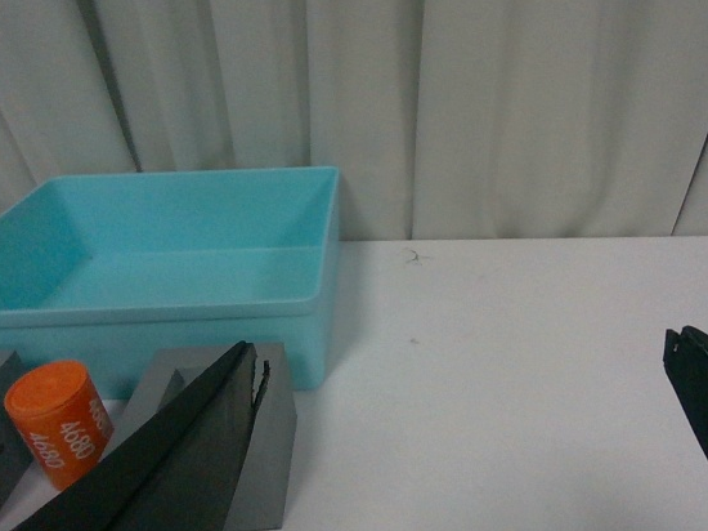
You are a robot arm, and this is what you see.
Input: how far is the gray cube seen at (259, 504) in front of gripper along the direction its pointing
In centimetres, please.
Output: Approximately 10.6 cm.
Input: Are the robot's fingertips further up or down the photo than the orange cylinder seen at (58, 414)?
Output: Up.
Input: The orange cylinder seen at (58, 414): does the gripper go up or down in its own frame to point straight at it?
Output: Down.
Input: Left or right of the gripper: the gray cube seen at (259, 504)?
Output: Left.
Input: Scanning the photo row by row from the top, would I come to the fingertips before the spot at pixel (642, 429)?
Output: Yes.
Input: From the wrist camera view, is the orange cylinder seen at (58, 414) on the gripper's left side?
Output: Yes.
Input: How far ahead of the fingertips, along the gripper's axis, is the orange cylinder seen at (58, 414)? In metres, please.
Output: Approximately 0.139 m.
